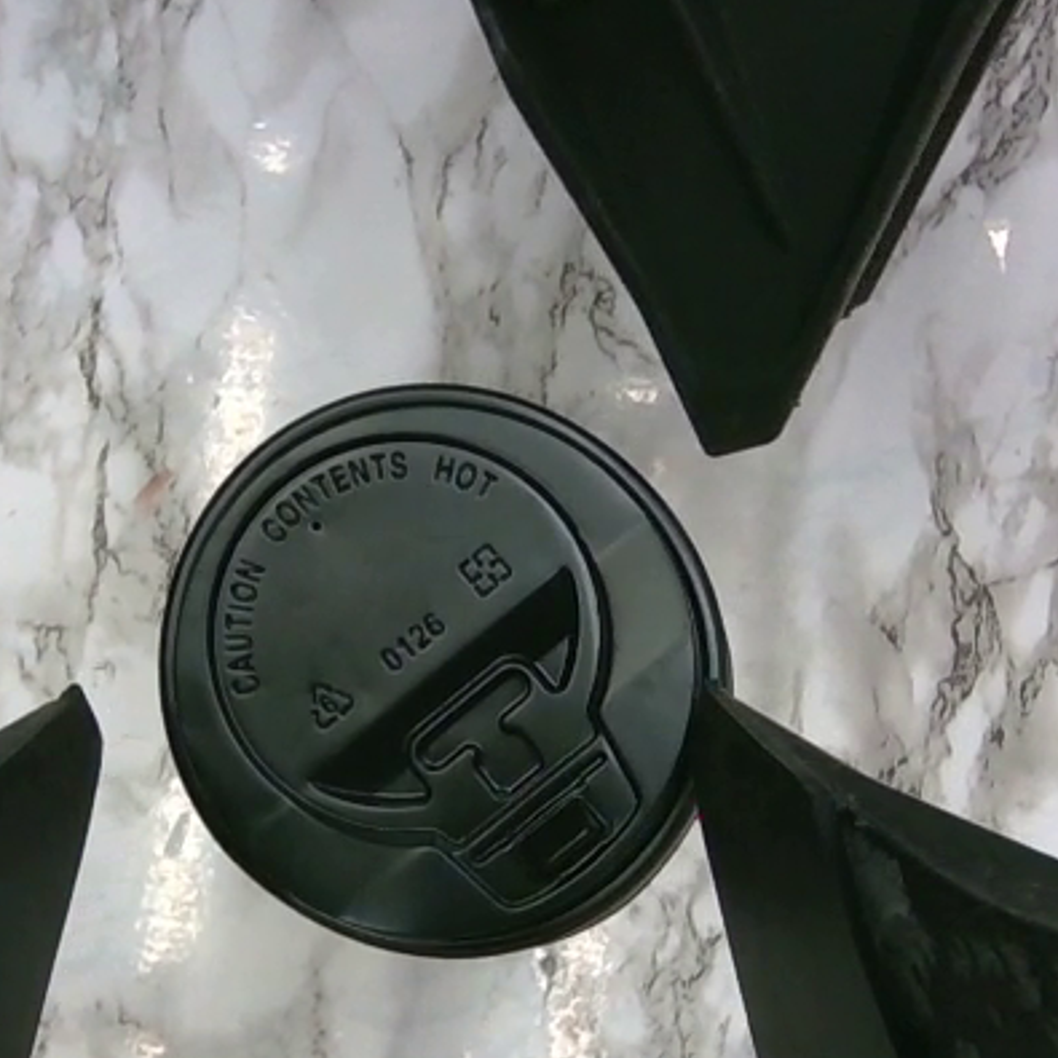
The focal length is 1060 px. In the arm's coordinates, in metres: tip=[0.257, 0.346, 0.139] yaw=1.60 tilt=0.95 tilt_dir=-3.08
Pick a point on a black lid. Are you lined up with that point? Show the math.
Black lid: pixel (445, 638)
Going straight down, the gripper lands at: (390, 728)
Error right in the image ≈ 0.008 m
Error up in the image ≈ 0.012 m
Image right, in the arm's axes = (cos(yaw), sin(yaw)) = (cos(1.60), sin(1.60)) = (-0.029, 1.000)
Image up, in the arm's axes = (-sin(yaw), cos(yaw)) = (-1.000, -0.029)
Move = error right · image right + error up · image up = 0.008 · (-0.029, 1.000) + 0.012 · (-1.000, -0.029) = (-0.012, 0.008) m
Target = tip + move = (0.257, 0.346) + (-0.012, 0.008) = (0.245, 0.354) m
Distance to move = √((-0.012)² + 0.008²) = 0.014 m
Lined up (within 0.02 m)? 0.014 < 0.02, so yes
